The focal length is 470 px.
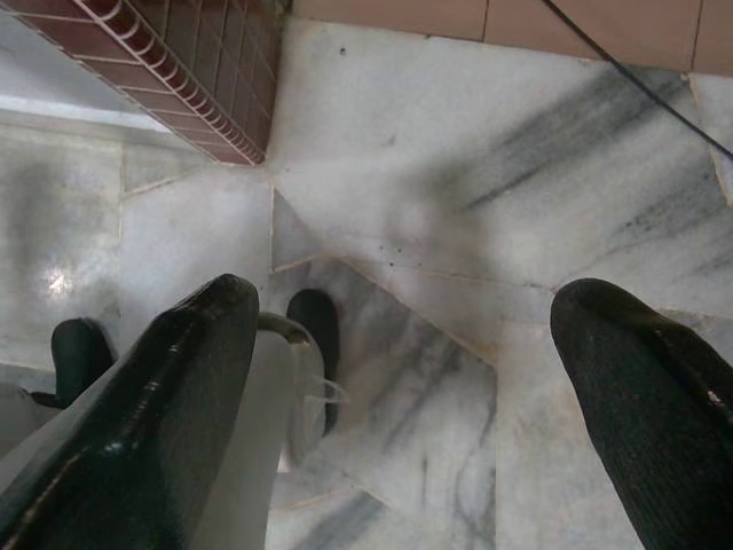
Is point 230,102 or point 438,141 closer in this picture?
point 230,102

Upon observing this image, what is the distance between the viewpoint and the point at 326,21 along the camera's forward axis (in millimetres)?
622

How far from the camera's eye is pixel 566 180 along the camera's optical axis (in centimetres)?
62.4

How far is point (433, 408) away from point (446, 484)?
10.4 centimetres

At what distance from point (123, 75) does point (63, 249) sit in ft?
1.325

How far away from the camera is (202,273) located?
0.630 meters

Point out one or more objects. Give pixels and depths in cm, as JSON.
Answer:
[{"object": "marble floor", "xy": [481, 219], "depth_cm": 62.6}]

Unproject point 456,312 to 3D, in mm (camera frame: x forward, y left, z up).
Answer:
(627, -123, -56)

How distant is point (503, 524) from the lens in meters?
0.624

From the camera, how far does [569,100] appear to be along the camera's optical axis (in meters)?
0.622

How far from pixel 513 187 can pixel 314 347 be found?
0.417 meters

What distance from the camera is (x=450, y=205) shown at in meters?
0.626

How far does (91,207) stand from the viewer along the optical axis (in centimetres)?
63.2

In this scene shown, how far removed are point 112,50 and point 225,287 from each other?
27.9 centimetres

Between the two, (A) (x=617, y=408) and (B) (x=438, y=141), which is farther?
(B) (x=438, y=141)

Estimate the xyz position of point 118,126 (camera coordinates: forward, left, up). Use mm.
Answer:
(559, 299, 175)

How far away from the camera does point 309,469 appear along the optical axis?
0.625m

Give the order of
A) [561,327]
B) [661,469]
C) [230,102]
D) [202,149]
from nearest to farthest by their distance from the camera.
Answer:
1. [661,469]
2. [561,327]
3. [230,102]
4. [202,149]
